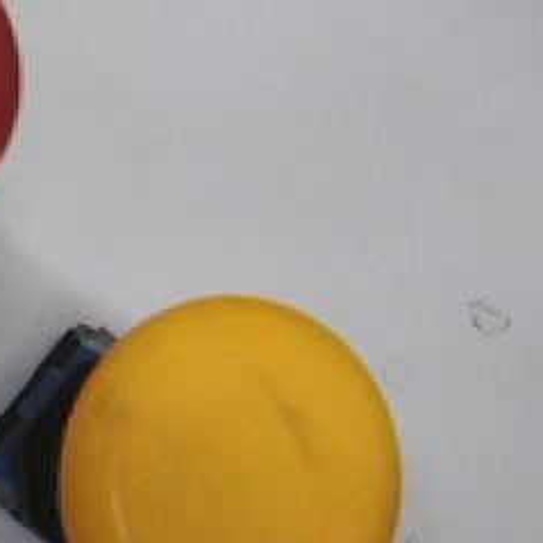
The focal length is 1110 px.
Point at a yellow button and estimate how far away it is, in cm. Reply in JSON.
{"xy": [230, 453], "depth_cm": 12.0}
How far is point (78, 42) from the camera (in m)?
0.205
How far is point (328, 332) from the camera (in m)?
0.130
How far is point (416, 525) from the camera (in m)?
0.205
